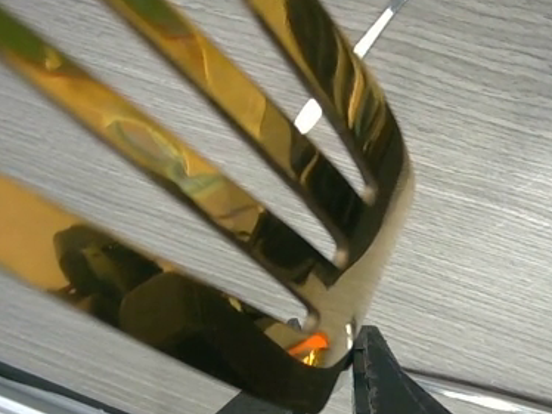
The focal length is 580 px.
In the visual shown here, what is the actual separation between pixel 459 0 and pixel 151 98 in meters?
0.145

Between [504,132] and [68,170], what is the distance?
0.220 meters

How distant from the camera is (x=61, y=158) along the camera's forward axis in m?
0.319

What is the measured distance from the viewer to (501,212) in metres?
0.240

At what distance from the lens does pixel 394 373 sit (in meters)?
0.103

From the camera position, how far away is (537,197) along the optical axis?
232 mm

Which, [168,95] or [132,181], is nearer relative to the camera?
[168,95]

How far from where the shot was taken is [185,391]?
0.361m

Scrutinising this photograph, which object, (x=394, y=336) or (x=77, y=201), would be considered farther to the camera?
(x=77, y=201)

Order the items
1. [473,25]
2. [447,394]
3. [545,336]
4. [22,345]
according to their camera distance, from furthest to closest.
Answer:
[22,345], [447,394], [545,336], [473,25]

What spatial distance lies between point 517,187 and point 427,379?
0.375ft

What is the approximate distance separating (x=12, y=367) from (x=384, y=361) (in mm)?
378

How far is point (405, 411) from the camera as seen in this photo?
0.085 meters

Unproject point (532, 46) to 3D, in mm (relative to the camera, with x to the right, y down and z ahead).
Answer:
(95, -60, 212)

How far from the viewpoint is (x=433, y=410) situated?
0.086 meters

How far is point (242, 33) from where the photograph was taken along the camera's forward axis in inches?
10.02

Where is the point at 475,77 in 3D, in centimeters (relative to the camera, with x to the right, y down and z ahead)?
(7.8, -5.1, 22.4)

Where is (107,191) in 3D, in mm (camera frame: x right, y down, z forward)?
(-87, -7, 316)

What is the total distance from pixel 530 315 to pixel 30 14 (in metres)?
0.269

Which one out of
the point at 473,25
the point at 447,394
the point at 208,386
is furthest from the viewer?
the point at 208,386

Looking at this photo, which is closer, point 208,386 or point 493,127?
point 493,127

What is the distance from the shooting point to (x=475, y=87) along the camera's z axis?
0.225 metres
